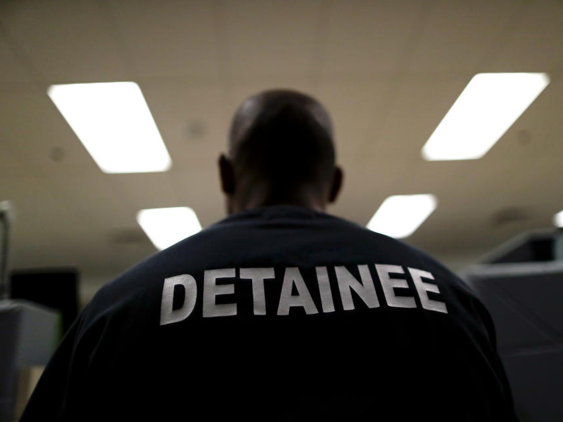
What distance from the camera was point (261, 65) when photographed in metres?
2.55

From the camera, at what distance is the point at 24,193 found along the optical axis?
156 inches

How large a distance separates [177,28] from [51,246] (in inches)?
179

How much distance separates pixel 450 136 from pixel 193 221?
3301mm

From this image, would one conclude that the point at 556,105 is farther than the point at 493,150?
No

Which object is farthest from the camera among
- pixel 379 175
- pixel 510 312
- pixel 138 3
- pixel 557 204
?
pixel 557 204

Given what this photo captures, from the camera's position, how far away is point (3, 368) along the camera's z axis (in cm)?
95

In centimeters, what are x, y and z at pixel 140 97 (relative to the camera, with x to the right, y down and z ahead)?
(-102, -82, 273)

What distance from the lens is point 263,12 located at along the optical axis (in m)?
2.18

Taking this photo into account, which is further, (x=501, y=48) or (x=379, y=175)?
(x=379, y=175)

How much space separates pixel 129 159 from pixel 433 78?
106 inches

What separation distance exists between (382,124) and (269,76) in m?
1.11

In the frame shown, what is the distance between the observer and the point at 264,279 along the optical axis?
54 cm

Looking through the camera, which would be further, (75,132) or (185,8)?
(75,132)

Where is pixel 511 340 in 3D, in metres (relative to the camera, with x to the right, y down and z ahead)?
(0.60, 0.34, 0.96)

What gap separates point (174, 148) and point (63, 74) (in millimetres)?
1048

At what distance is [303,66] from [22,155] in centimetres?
259

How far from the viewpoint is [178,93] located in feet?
8.99

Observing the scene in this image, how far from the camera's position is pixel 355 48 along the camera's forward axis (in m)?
2.44

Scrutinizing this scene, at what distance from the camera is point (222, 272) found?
0.54m

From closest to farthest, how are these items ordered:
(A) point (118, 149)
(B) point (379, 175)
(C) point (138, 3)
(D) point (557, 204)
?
(C) point (138, 3)
(A) point (118, 149)
(B) point (379, 175)
(D) point (557, 204)

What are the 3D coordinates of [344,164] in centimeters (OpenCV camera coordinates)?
(65, -47, 377)

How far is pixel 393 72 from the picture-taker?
8.65ft
